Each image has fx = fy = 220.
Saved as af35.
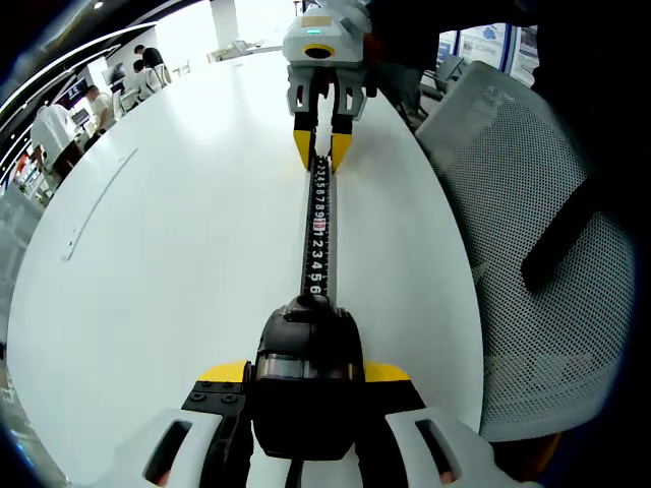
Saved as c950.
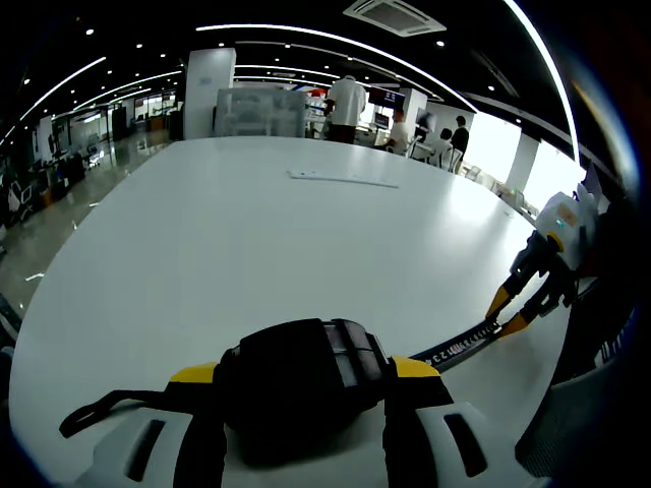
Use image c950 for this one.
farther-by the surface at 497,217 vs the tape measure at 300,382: 43 cm
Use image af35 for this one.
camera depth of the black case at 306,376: 7 cm
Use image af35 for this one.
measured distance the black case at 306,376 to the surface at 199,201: 23 cm
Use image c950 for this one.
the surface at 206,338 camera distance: 15 cm
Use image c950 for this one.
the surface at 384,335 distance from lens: 17 cm
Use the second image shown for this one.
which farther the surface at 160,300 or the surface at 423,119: The surface at 423,119
